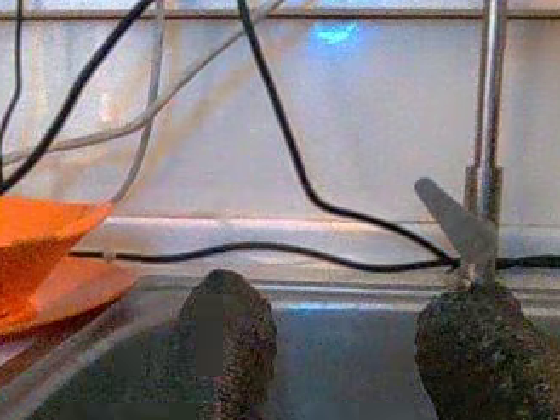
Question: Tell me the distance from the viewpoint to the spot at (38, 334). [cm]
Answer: Looks like 39.0 centimeters.

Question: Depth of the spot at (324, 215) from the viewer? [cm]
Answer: Its depth is about 54.4 centimeters.

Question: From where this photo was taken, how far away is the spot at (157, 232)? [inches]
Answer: Maybe 22.0 inches.

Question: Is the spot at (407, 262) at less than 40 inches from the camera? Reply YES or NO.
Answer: YES

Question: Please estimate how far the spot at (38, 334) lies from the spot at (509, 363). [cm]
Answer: About 35.9 centimeters.

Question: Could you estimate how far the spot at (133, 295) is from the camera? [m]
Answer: The spot at (133, 295) sits about 0.459 meters away.

